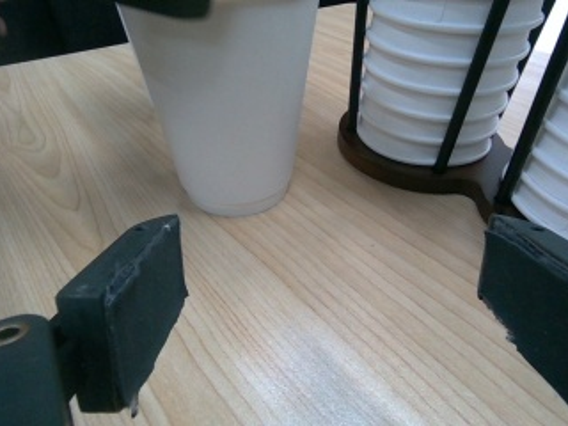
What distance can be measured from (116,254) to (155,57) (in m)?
0.108

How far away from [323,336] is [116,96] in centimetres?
27.1

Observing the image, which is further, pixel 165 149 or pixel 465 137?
pixel 165 149

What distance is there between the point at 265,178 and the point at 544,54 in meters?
0.394

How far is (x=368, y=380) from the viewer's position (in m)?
0.140

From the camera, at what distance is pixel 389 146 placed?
224 mm

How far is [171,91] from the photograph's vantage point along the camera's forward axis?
0.164 metres

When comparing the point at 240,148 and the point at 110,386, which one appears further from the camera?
the point at 240,148

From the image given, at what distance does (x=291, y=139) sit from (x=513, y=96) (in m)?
0.243

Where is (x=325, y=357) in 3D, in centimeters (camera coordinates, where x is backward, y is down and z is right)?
(-14.7, 5.5, 1.6)

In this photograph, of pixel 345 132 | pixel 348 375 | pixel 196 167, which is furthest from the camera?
pixel 345 132

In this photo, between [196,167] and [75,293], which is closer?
[75,293]

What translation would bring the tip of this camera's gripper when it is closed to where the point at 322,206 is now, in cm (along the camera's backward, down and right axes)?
(-10.3, -1.0, 0.9)

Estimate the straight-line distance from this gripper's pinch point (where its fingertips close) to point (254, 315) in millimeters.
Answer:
66

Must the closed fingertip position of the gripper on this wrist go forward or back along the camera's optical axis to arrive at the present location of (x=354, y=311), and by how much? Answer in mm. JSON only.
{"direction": "forward", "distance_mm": 50}

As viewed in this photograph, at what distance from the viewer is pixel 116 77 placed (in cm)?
35.2

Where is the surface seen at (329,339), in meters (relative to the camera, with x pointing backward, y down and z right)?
(-0.152, 0.050, 0.018)

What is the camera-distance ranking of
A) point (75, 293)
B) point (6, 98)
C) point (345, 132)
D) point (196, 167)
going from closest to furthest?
point (75, 293) → point (196, 167) → point (345, 132) → point (6, 98)

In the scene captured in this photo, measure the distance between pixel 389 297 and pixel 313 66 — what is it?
27.7cm

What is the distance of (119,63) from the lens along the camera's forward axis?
38.0 cm

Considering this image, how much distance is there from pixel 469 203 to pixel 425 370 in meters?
0.111

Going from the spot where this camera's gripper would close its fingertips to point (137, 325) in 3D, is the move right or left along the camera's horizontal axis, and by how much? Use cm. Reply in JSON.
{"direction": "left", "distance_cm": 3.9}

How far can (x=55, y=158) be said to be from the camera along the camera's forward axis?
0.251 meters

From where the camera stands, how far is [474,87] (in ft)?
0.598

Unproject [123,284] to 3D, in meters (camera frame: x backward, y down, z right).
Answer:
(-0.067, 0.012, -0.027)

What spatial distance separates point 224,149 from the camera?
0.179 m

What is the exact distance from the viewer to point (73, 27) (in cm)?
103.2
